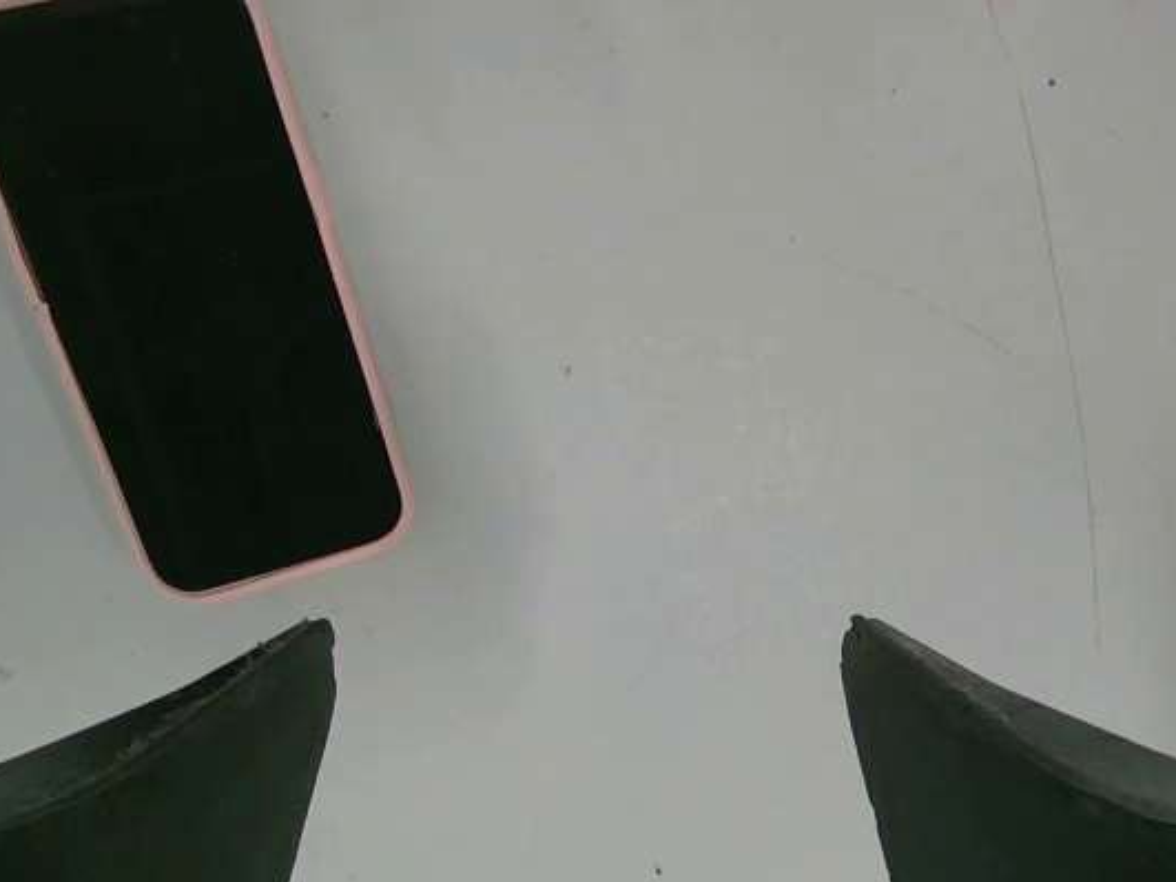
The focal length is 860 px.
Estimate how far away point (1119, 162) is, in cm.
26.1
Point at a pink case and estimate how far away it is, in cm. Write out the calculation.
Position in the image: (184, 289)
Opposite edges: (47, 321), (329, 227)
Size in the image = √((329 − 47)² + (321 − 227)²) = 297 px
Real size ≈ 7.4 cm
Distance from the camera = focal length × real size / size in the image = 860 × 7.4 / 297 = 21.4 cm
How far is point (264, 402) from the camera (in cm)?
22.6
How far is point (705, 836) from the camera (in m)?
0.284
